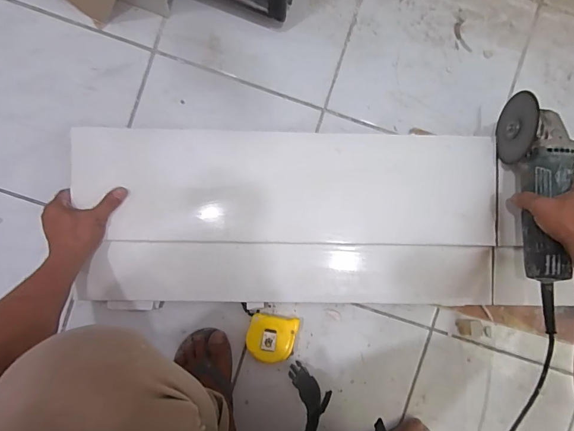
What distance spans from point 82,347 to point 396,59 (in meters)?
0.61

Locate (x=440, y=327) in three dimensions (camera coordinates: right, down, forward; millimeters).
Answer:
(266, 196, 613)

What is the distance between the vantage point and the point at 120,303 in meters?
0.58

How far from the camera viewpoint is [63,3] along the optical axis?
610 mm

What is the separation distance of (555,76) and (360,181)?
394 millimetres

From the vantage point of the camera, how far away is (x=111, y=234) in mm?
574

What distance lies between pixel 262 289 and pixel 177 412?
1.015ft

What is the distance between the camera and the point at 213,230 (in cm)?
58.7

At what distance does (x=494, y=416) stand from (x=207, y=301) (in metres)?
0.54

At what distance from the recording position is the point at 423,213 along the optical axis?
0.58 metres

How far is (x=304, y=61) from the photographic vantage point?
0.62 m

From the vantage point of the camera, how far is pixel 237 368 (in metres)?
0.60

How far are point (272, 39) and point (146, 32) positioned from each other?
0.677 feet

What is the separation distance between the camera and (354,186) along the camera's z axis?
0.58 meters

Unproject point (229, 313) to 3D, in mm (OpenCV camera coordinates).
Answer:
(-97, 167, 610)

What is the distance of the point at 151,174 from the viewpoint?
59.1 centimetres

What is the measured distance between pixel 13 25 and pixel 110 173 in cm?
27.8

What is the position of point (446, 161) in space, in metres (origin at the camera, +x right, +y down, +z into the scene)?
(0.252, -0.085, 0.573)
